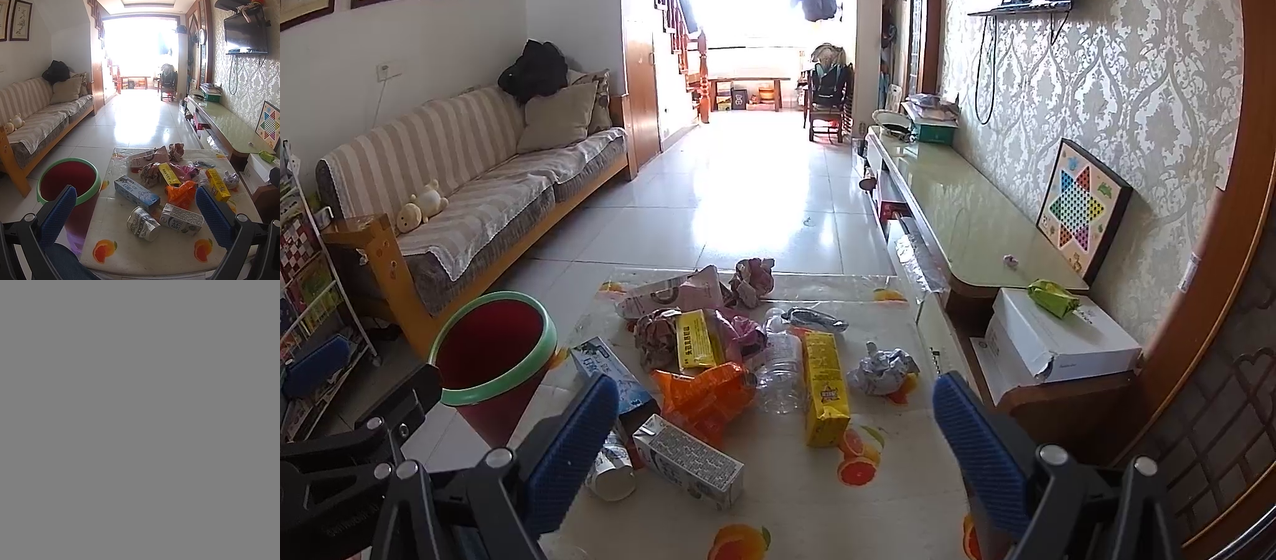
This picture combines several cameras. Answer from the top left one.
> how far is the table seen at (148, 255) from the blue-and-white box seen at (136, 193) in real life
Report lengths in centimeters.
about 18.1 cm
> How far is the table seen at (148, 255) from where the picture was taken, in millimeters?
about 264 mm
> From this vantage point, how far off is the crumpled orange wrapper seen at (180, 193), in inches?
about 14.2 in
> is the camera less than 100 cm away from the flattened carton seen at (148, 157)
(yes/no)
yes
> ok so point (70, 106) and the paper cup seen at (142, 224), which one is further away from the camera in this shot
point (70, 106)
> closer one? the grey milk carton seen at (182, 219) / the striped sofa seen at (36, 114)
the grey milk carton
